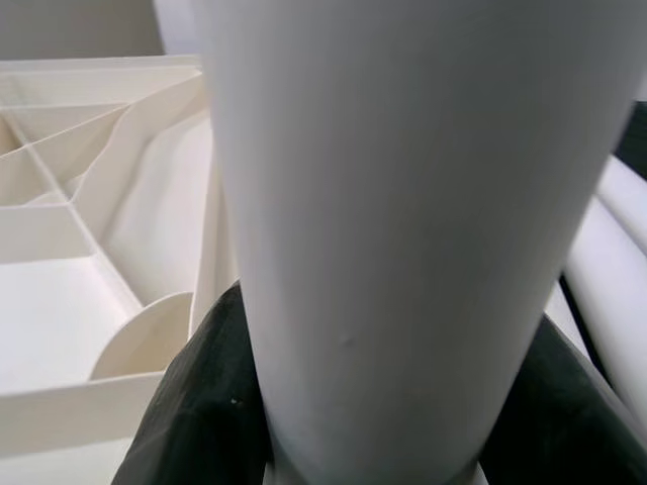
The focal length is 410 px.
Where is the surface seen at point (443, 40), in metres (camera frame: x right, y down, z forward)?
(0.012, -0.019, 0.040)

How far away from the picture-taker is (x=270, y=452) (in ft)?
0.205

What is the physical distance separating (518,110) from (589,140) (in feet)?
0.039

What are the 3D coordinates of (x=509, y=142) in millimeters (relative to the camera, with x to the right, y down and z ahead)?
(21, -10, 46)

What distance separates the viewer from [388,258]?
5.1 centimetres

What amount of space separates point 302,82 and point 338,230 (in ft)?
0.058

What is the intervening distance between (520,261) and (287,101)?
0.037 meters

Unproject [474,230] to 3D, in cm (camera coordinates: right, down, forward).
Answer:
(1.9, -0.1, 5.1)

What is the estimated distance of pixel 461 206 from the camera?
0.161 ft

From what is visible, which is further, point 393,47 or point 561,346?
point 561,346

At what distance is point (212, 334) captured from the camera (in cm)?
6.4

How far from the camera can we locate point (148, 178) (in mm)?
280

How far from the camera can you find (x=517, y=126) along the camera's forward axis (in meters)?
0.045

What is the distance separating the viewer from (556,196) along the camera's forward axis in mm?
52

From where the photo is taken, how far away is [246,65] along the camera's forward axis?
0.149ft

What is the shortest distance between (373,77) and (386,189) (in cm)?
1.2

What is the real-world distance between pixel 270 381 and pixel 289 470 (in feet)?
0.051

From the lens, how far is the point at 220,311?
2.70 inches
